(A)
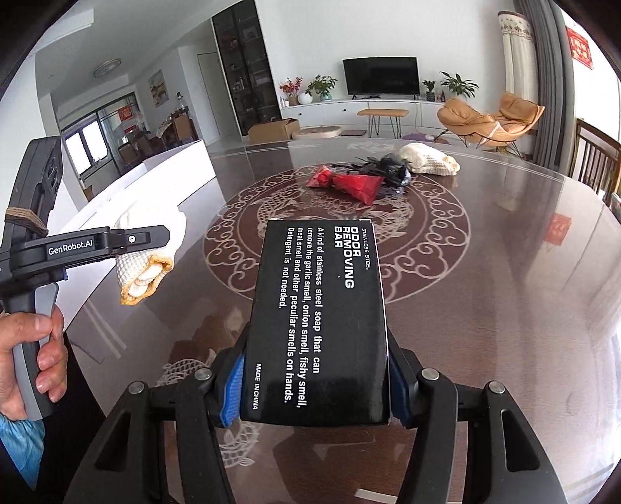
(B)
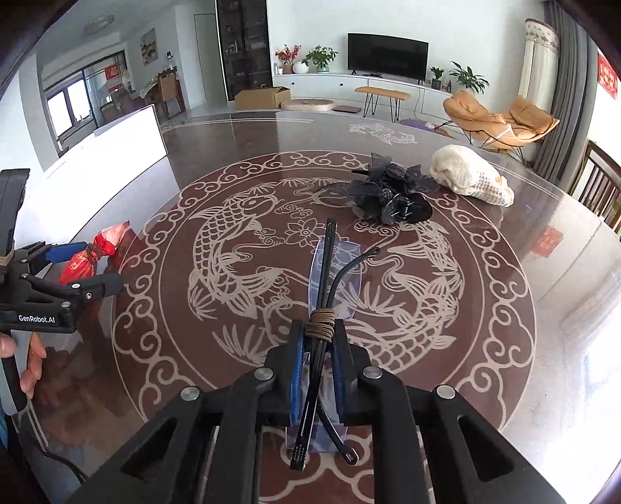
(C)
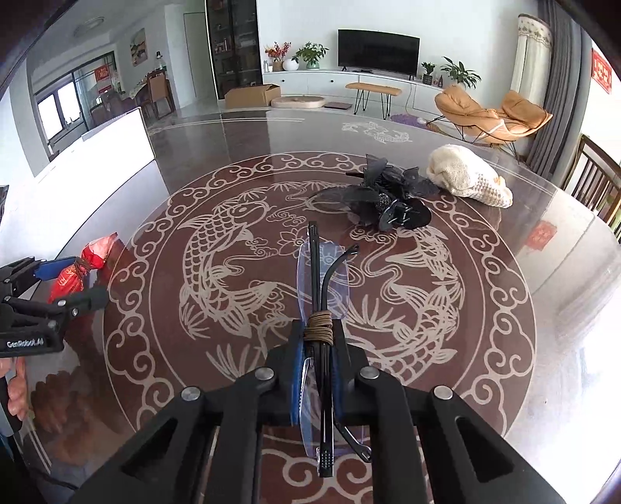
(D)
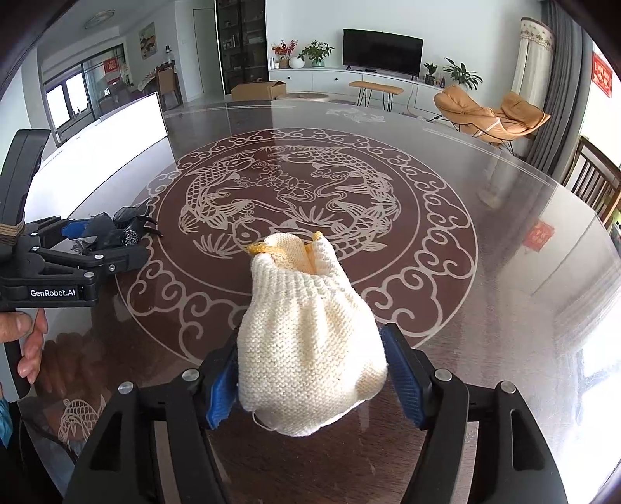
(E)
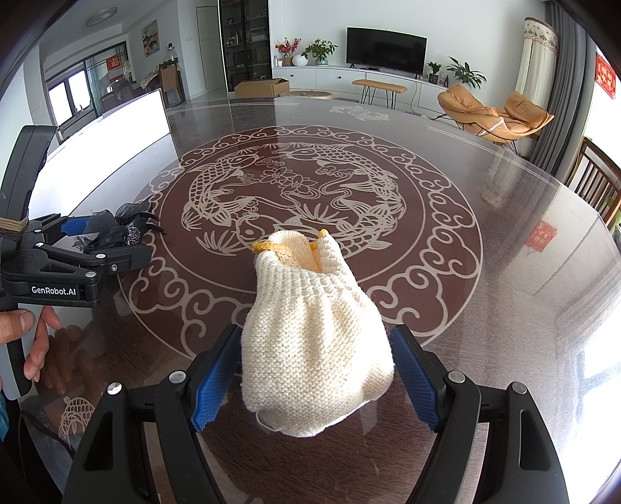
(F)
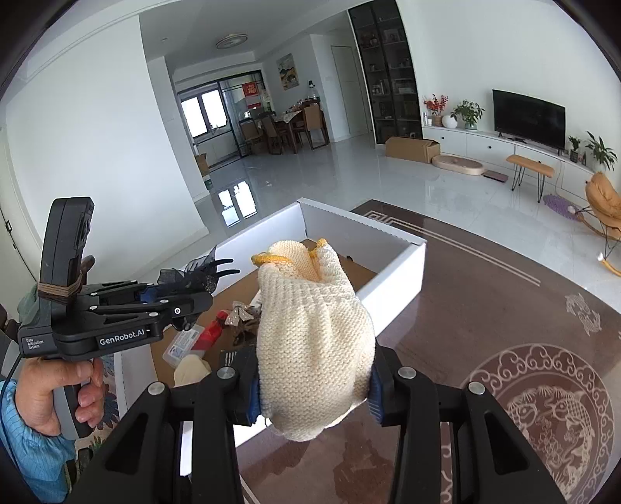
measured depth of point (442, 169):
2184 mm
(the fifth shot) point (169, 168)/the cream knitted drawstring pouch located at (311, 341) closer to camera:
the cream knitted drawstring pouch located at (311, 341)
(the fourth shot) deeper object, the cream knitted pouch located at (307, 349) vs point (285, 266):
point (285, 266)
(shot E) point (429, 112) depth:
1961 mm
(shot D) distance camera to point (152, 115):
315 mm
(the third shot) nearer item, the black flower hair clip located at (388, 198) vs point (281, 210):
the black flower hair clip located at (388, 198)
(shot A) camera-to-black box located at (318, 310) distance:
97 mm
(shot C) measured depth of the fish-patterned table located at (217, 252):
174 mm
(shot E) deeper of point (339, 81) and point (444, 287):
point (339, 81)
